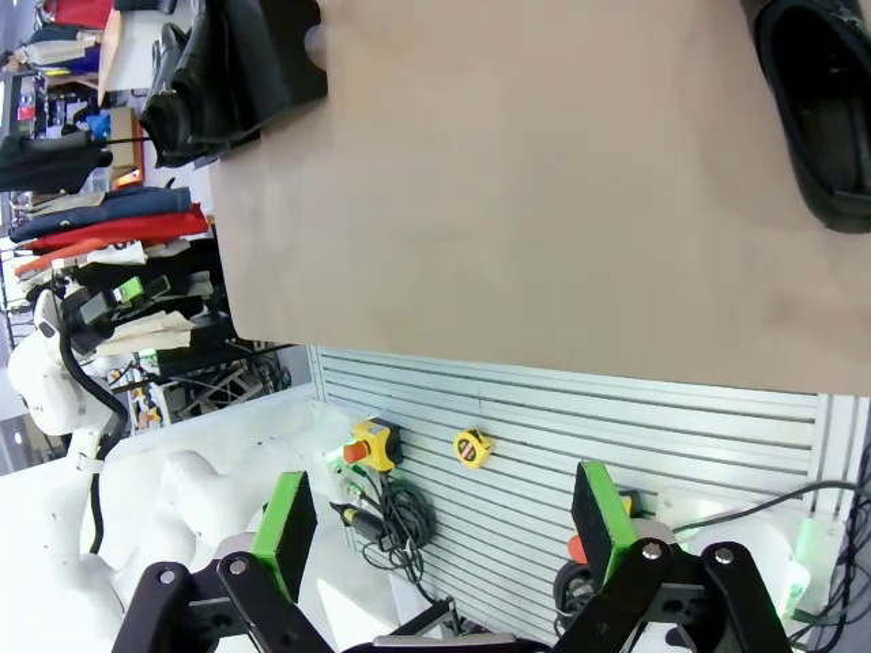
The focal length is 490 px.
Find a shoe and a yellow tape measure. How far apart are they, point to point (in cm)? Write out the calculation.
Shoe: pixel (811, 41), depth ≈ 19.0 cm
Yellow tape measure: pixel (472, 448), depth ≈ 75.8 cm
Difference in the image plane ≈ 38.6 cm
Depth difference = 75.8 − 19.0 = 56.8 cm
Distance = √(difference in the image plane² + depth difference²) = √(38.6² + 56.8²) = 68.7 cm
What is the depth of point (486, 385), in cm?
73.4
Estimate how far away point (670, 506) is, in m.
0.539
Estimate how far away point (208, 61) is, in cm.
59.9
